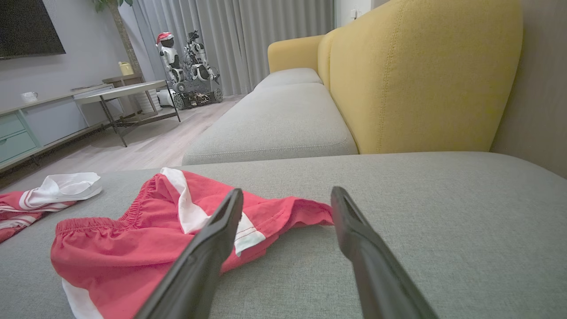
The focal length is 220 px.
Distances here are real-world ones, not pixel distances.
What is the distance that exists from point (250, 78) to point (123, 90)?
2180mm

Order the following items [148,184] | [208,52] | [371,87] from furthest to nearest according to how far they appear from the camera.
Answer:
[208,52]
[371,87]
[148,184]

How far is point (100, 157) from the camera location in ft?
5.90

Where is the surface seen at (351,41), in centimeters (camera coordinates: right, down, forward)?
(23.8, -48.1, 76.0)

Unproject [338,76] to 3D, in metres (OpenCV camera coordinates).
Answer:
(0.264, -0.487, 1.041)

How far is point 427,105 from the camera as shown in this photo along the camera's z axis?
483 mm

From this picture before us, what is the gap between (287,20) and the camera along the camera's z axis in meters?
3.19

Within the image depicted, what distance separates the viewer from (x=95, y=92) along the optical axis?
7.036 ft

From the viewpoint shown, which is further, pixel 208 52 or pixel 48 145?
pixel 208 52

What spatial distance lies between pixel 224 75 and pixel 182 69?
642 mm

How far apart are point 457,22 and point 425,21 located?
0.06m

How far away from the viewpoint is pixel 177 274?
64 millimetres

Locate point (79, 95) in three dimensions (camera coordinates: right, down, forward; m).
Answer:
(-1.922, -0.773, 1.976)

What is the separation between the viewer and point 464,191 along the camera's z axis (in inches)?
12.08

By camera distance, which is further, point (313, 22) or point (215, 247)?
point (313, 22)

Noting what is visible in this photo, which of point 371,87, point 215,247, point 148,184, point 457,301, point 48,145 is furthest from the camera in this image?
point 48,145

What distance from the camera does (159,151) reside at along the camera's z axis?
173.4cm

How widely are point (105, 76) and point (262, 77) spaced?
217.2 centimetres

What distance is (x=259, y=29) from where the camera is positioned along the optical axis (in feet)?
10.77

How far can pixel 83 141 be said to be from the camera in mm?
2351

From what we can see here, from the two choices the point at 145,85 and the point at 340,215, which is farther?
the point at 145,85

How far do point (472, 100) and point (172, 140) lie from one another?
204.7 centimetres

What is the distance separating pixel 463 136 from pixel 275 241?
0.54 m
